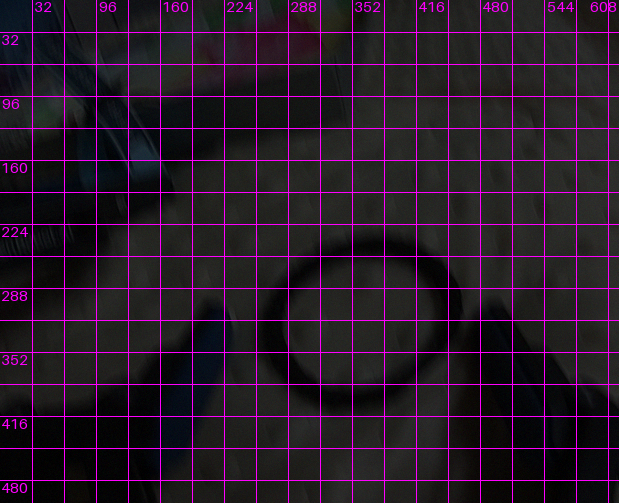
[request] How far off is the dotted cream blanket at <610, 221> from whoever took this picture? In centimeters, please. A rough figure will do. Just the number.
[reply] 12
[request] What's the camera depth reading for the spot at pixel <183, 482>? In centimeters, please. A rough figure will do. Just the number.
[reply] 9
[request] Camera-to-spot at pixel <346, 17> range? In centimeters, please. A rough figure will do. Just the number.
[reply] 32
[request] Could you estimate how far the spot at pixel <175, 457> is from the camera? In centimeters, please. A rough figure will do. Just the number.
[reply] 7
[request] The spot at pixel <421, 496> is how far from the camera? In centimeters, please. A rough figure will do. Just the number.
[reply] 8
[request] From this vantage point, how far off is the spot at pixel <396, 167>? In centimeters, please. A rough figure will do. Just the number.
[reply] 15
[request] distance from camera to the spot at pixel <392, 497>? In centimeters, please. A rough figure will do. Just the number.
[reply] 8
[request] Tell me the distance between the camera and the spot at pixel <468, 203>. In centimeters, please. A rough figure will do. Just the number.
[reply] 13
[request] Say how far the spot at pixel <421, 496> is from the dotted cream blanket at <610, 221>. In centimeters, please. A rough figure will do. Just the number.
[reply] 11
